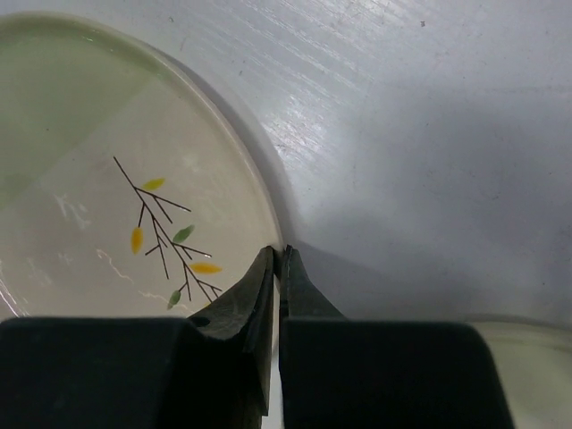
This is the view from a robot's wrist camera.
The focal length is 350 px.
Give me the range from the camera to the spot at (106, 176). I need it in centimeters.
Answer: 16.4
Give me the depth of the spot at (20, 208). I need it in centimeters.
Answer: 18.6
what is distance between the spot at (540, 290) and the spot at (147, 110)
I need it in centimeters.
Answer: 17.2
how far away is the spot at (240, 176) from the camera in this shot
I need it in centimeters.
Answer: 14.7
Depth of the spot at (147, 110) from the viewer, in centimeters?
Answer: 14.7
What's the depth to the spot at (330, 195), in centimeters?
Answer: 14.2
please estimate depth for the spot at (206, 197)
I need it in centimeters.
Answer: 15.4
